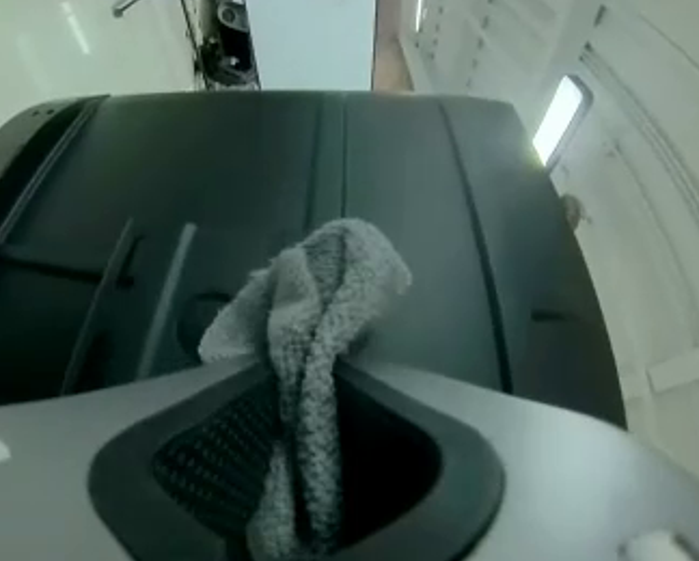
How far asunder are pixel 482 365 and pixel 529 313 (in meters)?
0.060

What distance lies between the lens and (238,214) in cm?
25.0

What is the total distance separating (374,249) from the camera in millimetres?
114

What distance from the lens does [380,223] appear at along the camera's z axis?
0.840 feet

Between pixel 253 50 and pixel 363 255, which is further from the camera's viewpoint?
pixel 253 50

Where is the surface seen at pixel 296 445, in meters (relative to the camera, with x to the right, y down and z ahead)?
(-0.016, 0.054, 0.105)

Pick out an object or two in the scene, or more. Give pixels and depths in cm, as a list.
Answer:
- grey cloth (318, 326): 10.6 cm

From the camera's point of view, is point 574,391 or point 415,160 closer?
point 574,391

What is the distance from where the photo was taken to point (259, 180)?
268 mm

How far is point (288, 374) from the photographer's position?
4.13 inches

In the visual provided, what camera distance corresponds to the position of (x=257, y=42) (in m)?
1.760

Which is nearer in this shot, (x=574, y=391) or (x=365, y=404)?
(x=365, y=404)

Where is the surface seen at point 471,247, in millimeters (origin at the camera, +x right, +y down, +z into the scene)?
(98, -24, 259)

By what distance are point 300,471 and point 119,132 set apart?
0.380 m

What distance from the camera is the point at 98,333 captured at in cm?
11.9

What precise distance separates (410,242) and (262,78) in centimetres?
240.0

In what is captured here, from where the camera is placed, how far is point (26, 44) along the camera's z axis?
77.7cm

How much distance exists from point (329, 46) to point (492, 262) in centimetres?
222.2
